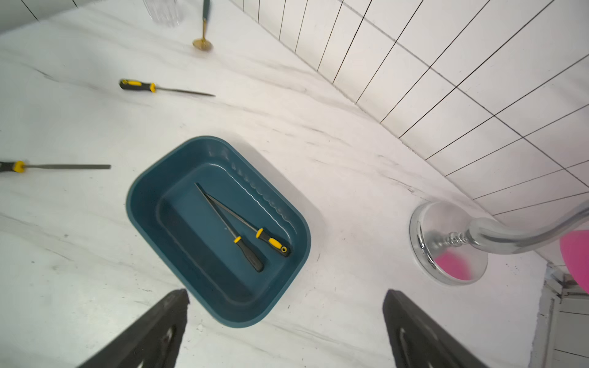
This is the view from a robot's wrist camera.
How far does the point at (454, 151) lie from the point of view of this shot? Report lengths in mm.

about 445 mm

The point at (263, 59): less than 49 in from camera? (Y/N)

Y

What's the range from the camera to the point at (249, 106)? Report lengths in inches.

about 17.6 in

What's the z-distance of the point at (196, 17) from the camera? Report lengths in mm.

about 525 mm

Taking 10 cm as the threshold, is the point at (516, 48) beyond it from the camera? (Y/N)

Y

